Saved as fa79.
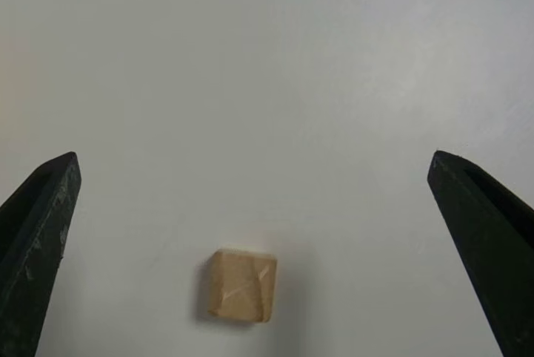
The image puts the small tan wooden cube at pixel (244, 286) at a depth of 7.8in.
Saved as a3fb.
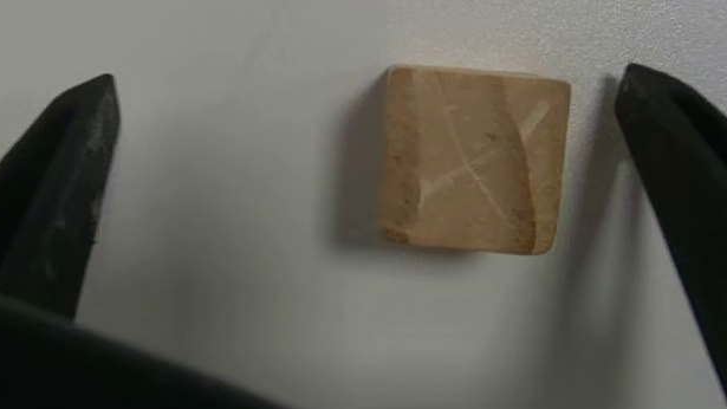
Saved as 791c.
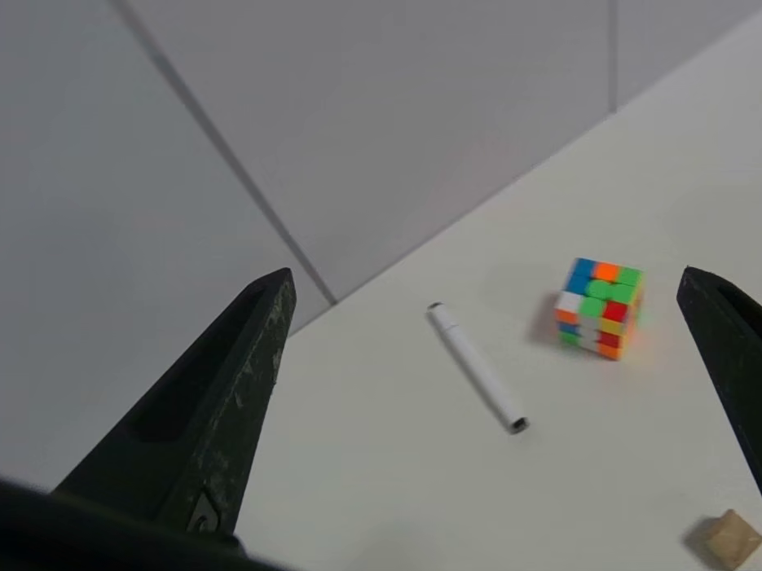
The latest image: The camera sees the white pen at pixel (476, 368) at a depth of 18.5in.
